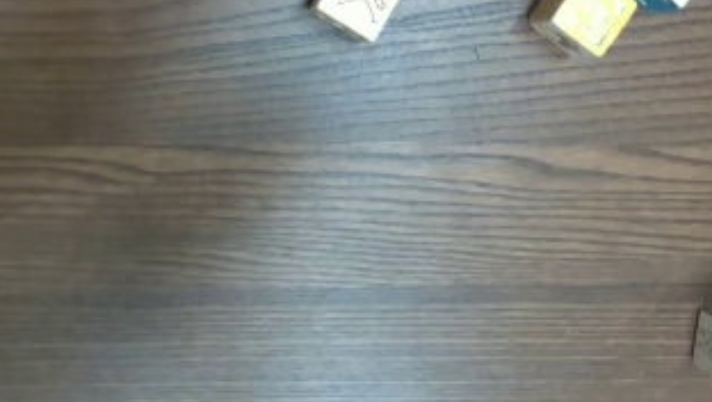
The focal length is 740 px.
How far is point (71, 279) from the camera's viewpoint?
1.146 ft

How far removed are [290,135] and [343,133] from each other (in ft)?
0.083

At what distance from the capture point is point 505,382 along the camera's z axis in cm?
39.8

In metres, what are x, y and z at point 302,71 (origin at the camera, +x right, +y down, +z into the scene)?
(-0.026, -0.060, 0.347)

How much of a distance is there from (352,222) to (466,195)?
0.059 m

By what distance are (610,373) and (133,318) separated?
0.254 meters

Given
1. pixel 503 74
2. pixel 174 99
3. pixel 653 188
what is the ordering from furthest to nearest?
pixel 653 188, pixel 503 74, pixel 174 99

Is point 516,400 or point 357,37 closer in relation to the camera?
point 357,37

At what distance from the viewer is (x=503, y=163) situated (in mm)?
372

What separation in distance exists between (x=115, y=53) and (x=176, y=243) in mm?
93

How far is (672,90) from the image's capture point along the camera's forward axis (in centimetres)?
37.8

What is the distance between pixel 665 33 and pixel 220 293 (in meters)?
0.254

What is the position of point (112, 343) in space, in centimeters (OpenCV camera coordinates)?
(-12.0, 7.0, 36.0)

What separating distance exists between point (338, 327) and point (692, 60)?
223 mm

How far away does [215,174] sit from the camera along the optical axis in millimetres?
350

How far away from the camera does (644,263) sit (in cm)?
39.6

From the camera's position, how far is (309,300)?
0.371 metres

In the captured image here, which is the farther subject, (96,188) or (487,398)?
(487,398)

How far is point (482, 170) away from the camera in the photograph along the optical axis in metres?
0.371

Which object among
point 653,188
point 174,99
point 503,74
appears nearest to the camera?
point 174,99

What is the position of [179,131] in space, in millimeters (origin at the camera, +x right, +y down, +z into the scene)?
(-83, -32, 343)

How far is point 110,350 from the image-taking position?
1.181 feet
